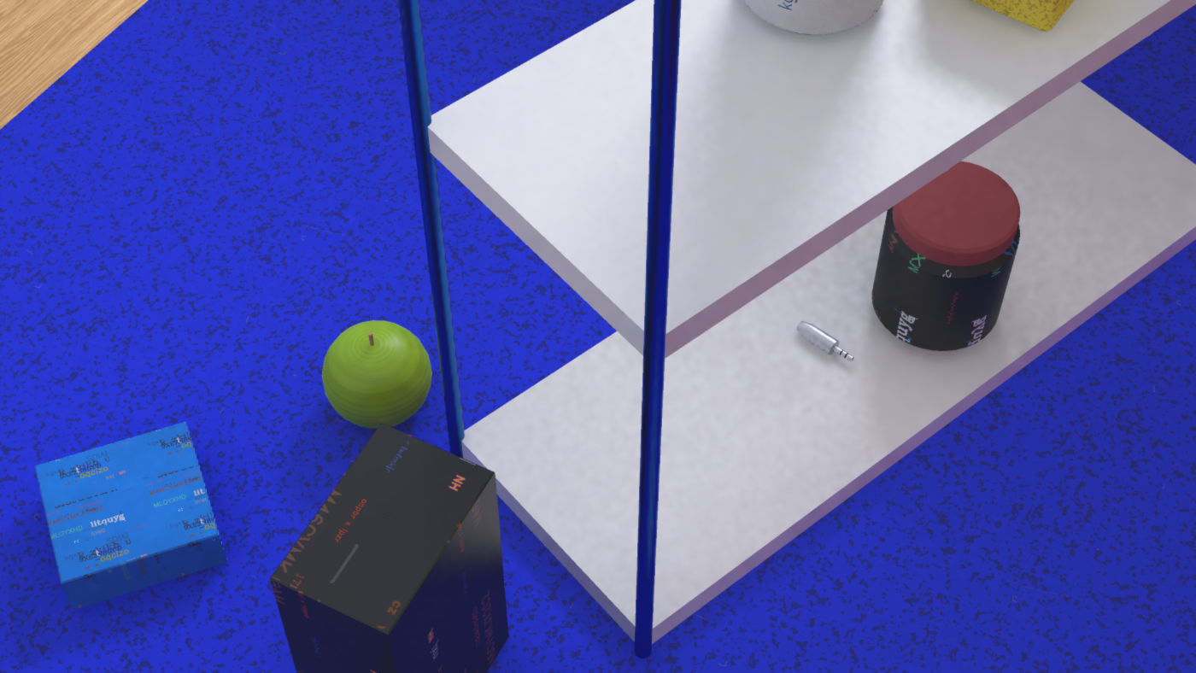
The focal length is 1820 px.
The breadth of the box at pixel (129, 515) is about 3.4 in.
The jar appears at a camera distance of 40.7 in.
